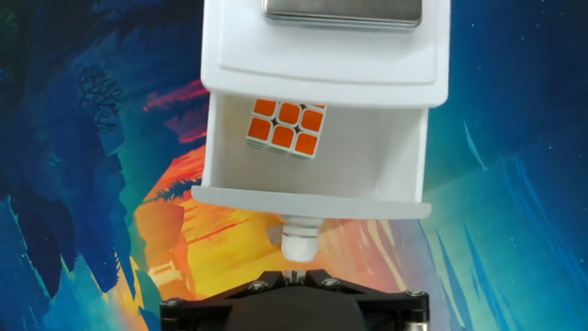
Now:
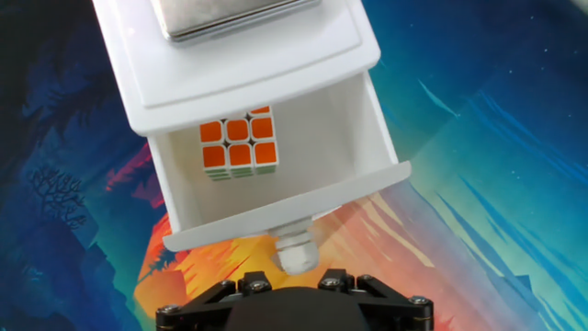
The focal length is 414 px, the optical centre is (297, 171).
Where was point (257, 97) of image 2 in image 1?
[319, 96]
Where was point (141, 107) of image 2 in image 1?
[217, 65]
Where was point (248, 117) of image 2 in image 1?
[303, 105]
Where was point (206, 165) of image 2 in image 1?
[249, 133]
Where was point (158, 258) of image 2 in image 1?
[167, 189]
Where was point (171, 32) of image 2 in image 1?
[269, 8]
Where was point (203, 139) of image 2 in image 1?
[256, 109]
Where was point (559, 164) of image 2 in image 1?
[556, 248]
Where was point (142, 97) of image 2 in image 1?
[220, 57]
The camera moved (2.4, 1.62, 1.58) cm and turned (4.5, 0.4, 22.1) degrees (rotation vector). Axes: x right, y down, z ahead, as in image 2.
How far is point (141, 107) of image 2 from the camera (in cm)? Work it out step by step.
Match in image 1: (217, 65)
Lens distortion: small
With the camera's turn undone = (217, 65) rotated by (-4.5, -0.4, -22.1) degrees = (188, 136)
Disparity in x = 188 − 141 = 47 px
Pixels from centre = 188 − 297 = -109 px
Depth = (focal length × move right − pixels from centre × move ahead) / disparity = (414 × 2.4 − (-109) × 1.58) / 47 = (993.6 − (-172.22)) / 47 = 1165.82 / 47 = 24.8 cm
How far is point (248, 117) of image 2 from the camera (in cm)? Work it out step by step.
Match in image 1: (303, 105)
Lens distortion: small
With the camera's turn undone = (303, 105) rotated by (-4.5, -0.4, -22.1) degrees = (281, 140)
Disparity in x = 281 − 248 = 33 px
Pixels from centre = 281 − 297 = -16 px
Depth = (focal length × move right − pixels from centre × move ahead) / disparity = (414 × 2.4 − (-16) × 1.58) / 33 = (993.6 − (-25.28)) / 33 = 1018.88 / 33 = 30.9 cm
